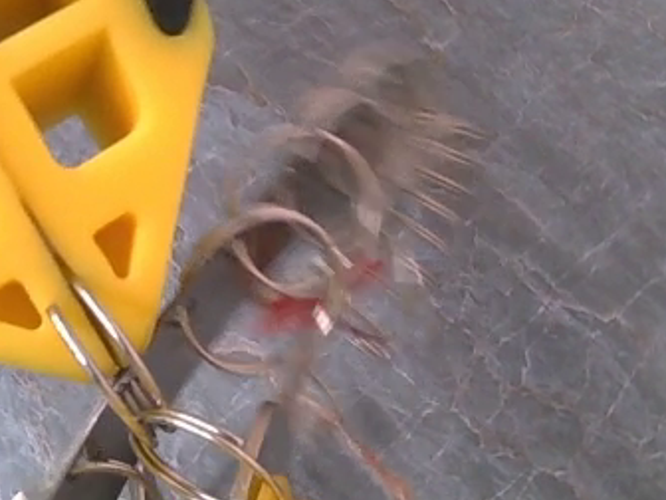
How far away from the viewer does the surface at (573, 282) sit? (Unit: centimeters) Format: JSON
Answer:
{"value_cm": 28.1}
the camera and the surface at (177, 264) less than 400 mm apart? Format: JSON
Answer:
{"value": true}
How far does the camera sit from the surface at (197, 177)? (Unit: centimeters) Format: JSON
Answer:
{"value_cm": 31.1}
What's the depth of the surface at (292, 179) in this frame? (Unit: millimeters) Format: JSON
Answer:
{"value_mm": 309}
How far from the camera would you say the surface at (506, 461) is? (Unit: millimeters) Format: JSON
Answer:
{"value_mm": 249}
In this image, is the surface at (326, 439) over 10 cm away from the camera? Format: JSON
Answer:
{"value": true}
